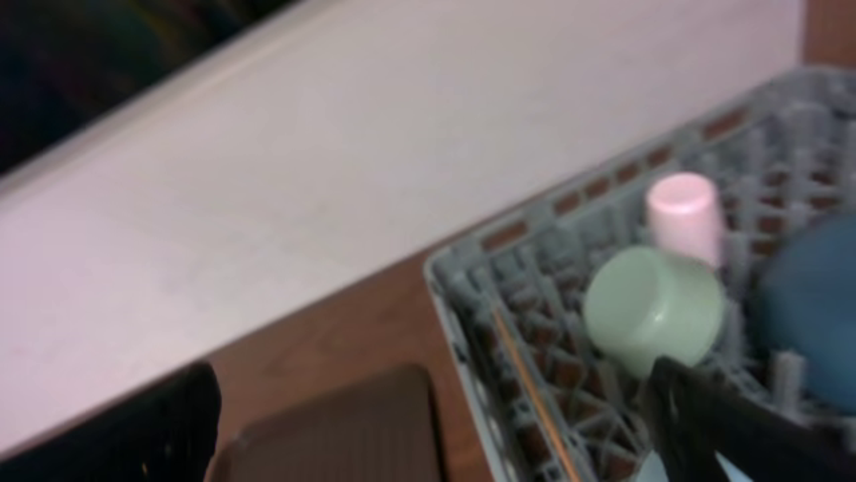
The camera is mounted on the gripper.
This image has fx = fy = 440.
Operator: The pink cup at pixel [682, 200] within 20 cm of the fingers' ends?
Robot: No.
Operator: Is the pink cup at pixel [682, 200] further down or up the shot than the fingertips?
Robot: Up.
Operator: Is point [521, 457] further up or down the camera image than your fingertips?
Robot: Down.
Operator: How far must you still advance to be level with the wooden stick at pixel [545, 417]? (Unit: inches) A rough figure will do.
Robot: 9
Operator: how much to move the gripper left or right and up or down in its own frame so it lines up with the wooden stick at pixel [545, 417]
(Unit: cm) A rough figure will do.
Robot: right: 11, down: 25
